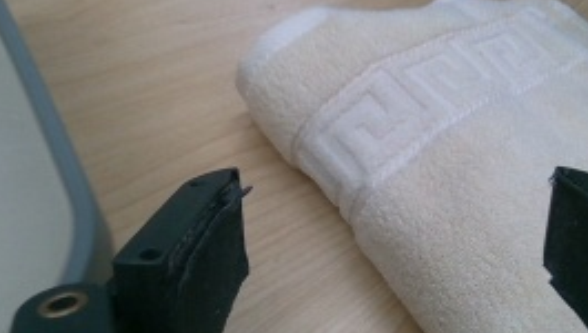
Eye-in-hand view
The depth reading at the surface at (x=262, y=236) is 21 cm.
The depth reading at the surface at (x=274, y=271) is 20 cm.
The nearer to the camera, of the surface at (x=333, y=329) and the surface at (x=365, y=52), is the surface at (x=333, y=329).
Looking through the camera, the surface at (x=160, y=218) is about 8 cm away.
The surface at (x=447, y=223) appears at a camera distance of 16 cm.
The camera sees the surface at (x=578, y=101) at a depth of 20 cm.
